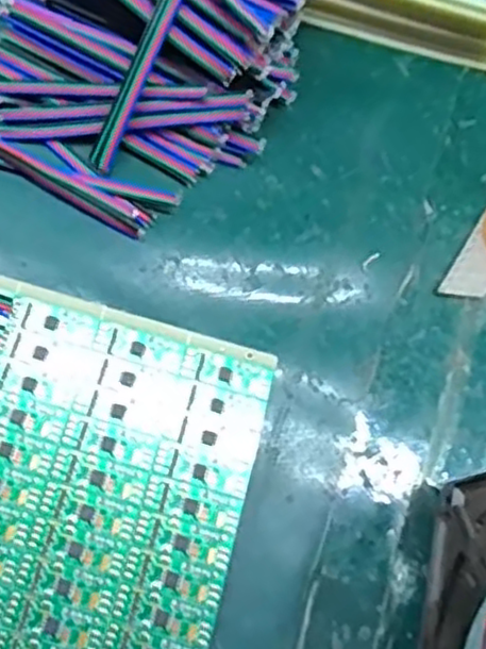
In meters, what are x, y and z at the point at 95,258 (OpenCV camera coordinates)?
(-0.056, -0.025, 0.266)

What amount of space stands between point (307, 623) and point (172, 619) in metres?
0.044

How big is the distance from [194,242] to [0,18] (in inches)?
4.64

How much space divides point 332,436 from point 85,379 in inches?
3.50

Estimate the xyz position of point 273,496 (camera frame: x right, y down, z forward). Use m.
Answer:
(0.009, 0.058, 0.249)

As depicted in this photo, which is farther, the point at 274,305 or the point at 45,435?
the point at 274,305

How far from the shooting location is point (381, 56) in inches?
12.72

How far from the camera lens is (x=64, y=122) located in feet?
0.908

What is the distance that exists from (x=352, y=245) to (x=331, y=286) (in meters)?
0.020

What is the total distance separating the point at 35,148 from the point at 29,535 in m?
0.147

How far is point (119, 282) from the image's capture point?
0.865 ft

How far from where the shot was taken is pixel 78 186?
0.274m

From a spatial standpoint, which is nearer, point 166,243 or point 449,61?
point 166,243

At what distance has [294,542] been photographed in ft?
0.807

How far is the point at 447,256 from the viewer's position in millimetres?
293

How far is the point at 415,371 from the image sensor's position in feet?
0.906

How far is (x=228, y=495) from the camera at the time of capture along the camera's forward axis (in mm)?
244

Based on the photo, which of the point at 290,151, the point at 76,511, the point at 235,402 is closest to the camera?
the point at 76,511

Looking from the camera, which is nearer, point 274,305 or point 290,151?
point 274,305

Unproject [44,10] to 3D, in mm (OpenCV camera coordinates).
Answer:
(-79, -125, 278)

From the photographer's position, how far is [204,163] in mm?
285

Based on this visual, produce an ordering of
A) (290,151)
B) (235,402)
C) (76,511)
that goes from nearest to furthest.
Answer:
(76,511), (235,402), (290,151)

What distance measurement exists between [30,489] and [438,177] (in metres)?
0.200
